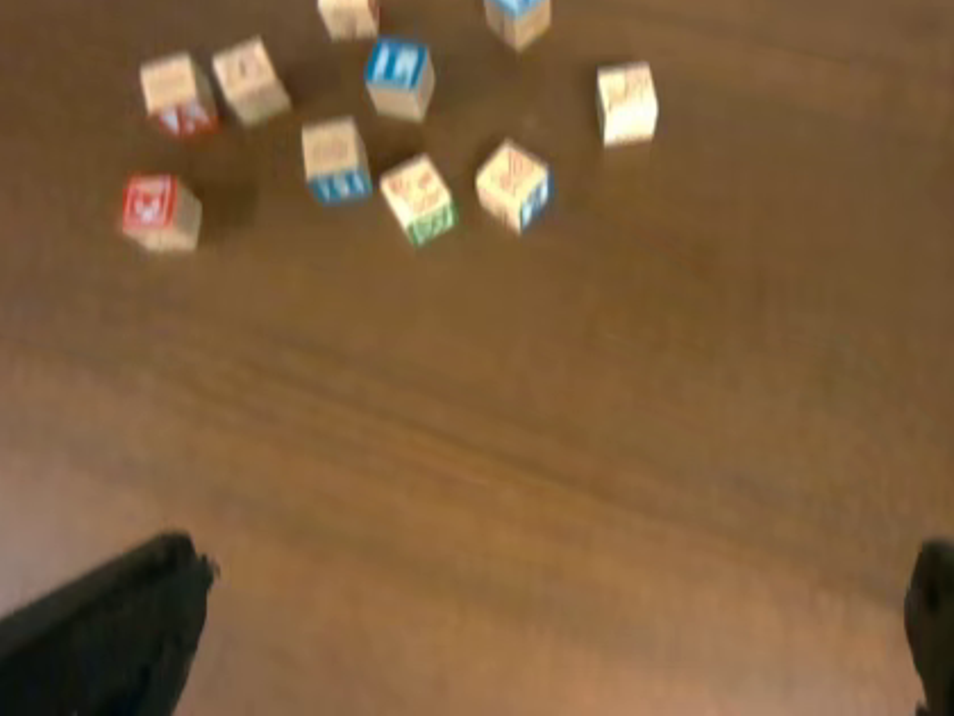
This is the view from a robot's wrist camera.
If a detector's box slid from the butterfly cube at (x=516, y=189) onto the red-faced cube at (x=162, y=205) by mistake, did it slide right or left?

left

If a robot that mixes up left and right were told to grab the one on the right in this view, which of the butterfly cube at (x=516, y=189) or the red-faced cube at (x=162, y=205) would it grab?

the red-faced cube

